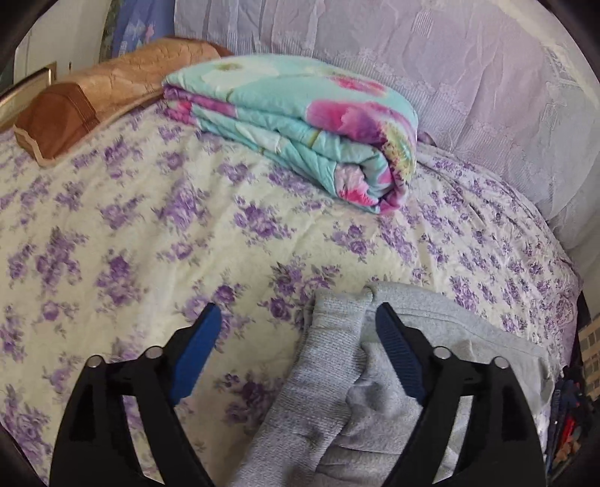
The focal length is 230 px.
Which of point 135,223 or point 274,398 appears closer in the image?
point 274,398

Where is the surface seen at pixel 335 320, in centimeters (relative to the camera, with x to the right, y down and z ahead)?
(2.6, 5.2, 15.2)

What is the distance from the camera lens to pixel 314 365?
0.419ft

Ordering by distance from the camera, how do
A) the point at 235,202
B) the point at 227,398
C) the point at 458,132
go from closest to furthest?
the point at 227,398, the point at 235,202, the point at 458,132

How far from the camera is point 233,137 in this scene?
0.986 feet

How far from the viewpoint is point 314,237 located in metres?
0.233

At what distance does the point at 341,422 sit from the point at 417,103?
67.8cm

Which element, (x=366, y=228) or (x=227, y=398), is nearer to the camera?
(x=227, y=398)

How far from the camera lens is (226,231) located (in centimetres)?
20.4

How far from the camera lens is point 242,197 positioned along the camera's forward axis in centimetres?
23.5

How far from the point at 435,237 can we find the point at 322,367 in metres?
0.314

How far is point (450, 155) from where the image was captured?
49.8cm

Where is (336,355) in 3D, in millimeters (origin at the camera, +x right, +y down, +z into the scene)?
(25, 70, 135)

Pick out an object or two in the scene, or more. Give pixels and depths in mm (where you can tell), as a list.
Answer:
- grey pants [334, 375]: 128 mm
- brown pillow [94, 105]
- bed [150, 225]: 180 mm

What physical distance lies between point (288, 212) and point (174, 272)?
13.3 centimetres

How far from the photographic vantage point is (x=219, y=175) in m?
0.245

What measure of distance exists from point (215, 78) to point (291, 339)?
37.5 cm

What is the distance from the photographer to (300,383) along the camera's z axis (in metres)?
0.119
